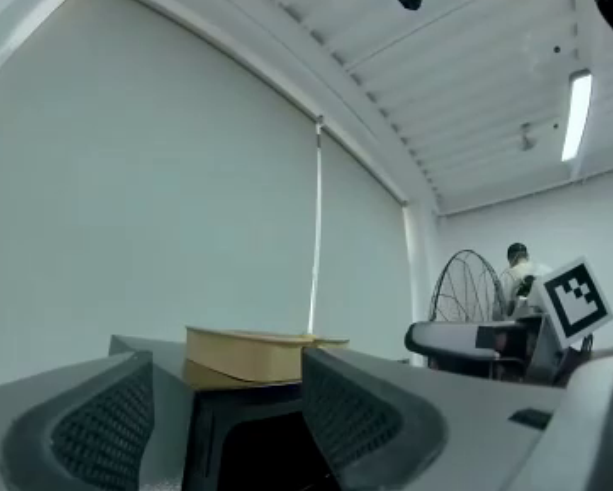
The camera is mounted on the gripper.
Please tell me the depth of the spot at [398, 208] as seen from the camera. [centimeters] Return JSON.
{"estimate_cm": 288}

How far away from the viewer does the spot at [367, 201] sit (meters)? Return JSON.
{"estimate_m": 2.24}

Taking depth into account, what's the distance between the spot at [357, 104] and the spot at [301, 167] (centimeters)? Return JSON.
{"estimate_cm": 84}

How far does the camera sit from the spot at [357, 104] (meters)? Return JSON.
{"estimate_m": 1.92}

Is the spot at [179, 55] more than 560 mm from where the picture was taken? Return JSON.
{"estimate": true}

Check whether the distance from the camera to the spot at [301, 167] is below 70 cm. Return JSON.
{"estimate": false}

